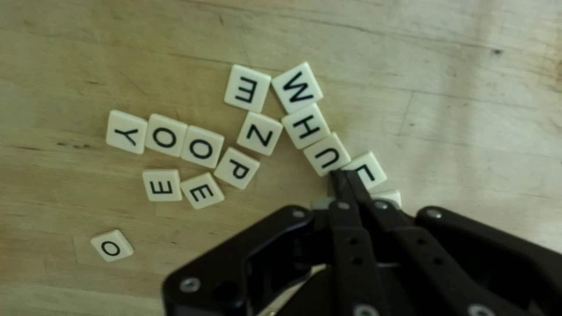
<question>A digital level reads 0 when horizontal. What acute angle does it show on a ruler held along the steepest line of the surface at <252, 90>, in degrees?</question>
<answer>1</answer>
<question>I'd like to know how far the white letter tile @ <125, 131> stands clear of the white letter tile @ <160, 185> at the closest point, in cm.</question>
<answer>1.1</answer>
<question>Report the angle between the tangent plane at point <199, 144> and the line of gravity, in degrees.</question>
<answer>89</answer>
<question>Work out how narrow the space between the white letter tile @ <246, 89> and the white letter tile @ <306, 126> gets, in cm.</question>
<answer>1.1</answer>
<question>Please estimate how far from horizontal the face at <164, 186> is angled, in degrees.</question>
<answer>1</answer>
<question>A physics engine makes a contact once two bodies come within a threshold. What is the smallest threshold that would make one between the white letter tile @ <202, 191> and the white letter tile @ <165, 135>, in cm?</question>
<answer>1.4</answer>
